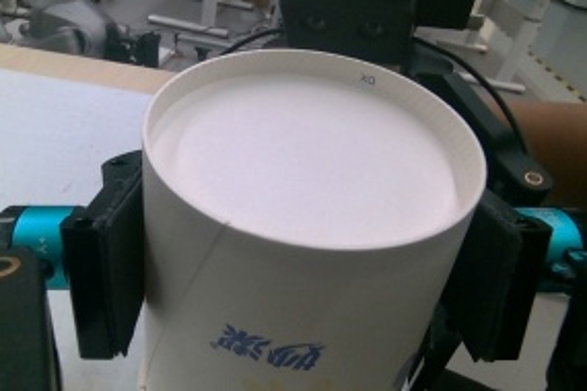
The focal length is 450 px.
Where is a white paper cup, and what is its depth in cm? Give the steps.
Pixel: (314, 163)
Endpoints: (146, 236), (461, 238)
Apparent size = √((461 − 146)² + (238 − 236)²) = 315 px
Actual size ≈ 5.3 cm
Distance from the camera = focal length × actual size / apparent size = 450 × 5.3 / 315 = 7.6 cm
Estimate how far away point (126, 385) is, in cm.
21.8
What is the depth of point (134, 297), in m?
0.089
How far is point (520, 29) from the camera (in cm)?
257.8
